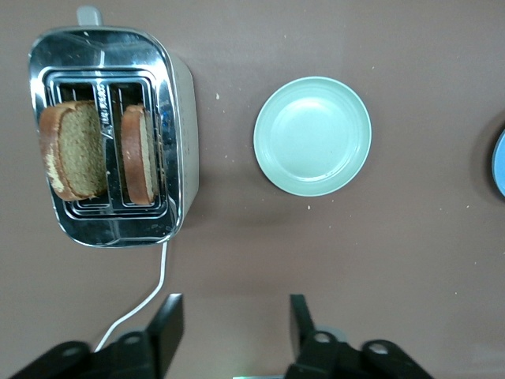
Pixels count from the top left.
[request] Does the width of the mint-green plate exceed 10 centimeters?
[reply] Yes.
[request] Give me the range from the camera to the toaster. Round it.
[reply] 32 centimeters.
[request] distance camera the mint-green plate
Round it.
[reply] 52 centimeters.
